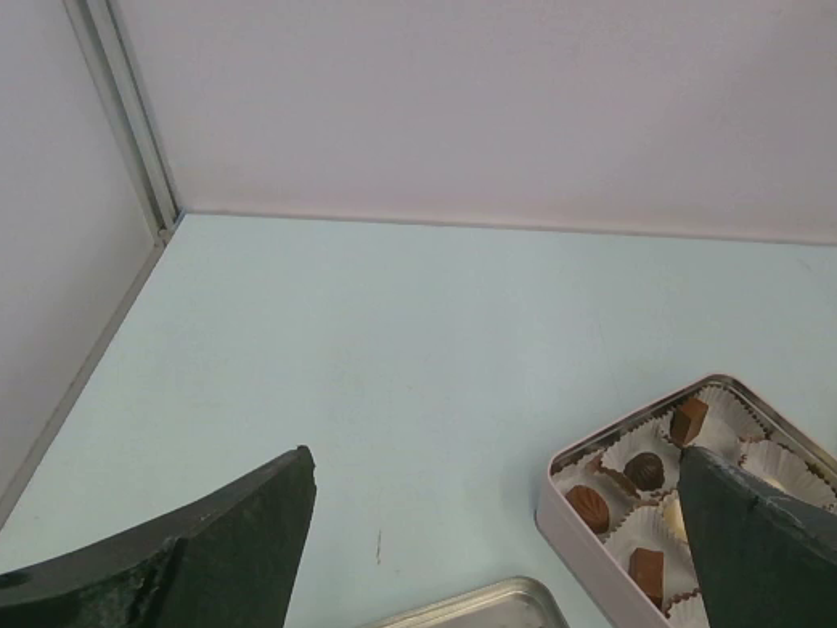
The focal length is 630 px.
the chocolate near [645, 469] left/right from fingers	105mm right
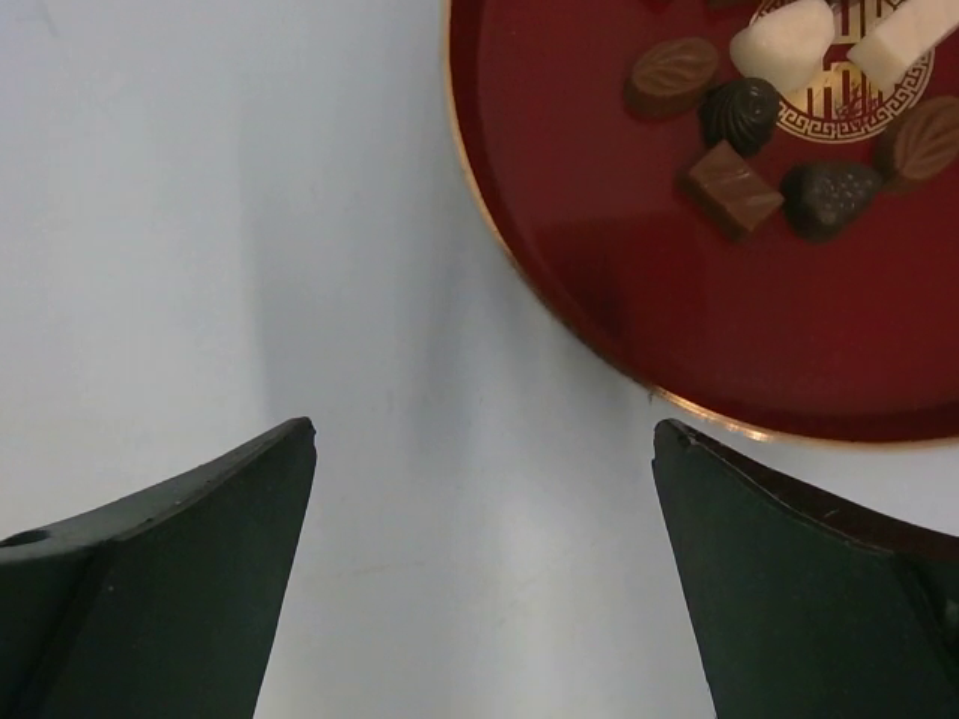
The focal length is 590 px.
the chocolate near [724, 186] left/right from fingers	88mm right
